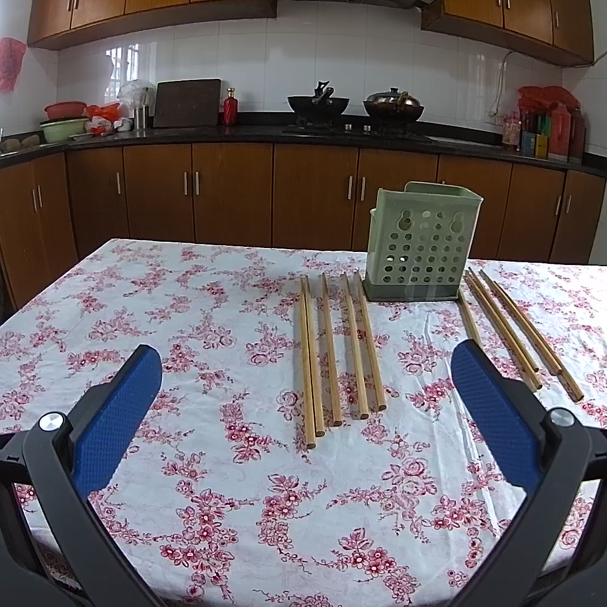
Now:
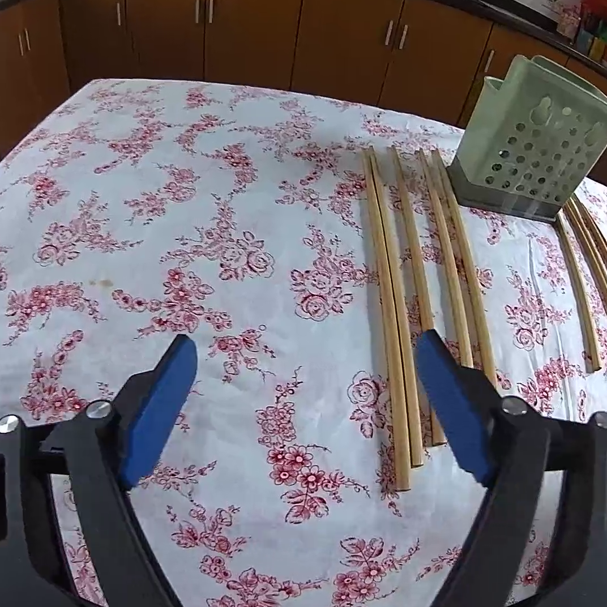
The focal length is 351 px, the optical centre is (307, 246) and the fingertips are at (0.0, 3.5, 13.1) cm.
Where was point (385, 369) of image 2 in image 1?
[301, 388]
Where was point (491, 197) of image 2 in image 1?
[393, 292]
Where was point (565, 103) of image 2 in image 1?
[423, 209]
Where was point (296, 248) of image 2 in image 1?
[250, 333]
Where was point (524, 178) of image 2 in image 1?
[413, 271]
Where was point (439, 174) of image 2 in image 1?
[356, 286]
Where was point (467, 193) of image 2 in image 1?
[375, 293]
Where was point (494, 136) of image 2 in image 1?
[378, 247]
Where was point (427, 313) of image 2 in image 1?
[333, 361]
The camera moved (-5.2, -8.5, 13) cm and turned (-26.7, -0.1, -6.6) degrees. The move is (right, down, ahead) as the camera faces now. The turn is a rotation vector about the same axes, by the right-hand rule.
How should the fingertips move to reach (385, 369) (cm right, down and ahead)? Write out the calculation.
Match in image 1: (301, 388)
Lens distortion: small
Corrected for the turn = (301, 388) rotated by (26.7, 0.1, 6.6) degrees = (296, 216)
Disparity in y = 216 - 369 = -153 px
Pixels from centre = 216 - 246 = -30 px
Depth = (focal length * move down - pixels from centre * move ahead) / disparity = (351 * (-8.5) - (-30) * 13) / (-153) = (-2983.5 - (-390)) / (-153) = -2593.5 / (-153) = 17.0 cm
Right of the camera ~ 4.0 cm
Down from the camera ~ 6.4 cm
From the fingertips = (right, down, depth) - fingertips = (4.0, 6.4, 17.0) - (0.0, 3.5, 13.1) = (4.0, 2.9, 3.9) cm
Between the fingers? no
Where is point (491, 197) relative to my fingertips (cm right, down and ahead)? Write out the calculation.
Match in image 1: (393, 292)
Lens distortion: too large to triangulate
Depth by eye ~ 27.9 cm
Right of the camera ~ 16.4 cm
Down from the camera ~ -4.3 cm
From the fingertips = (right, down, depth) - fingertips = (16.4, -4.3, 27.9) - (0.0, 3.5, 13.1) = (16.4, -7.8, 14.8) cm
Between the fingers? no
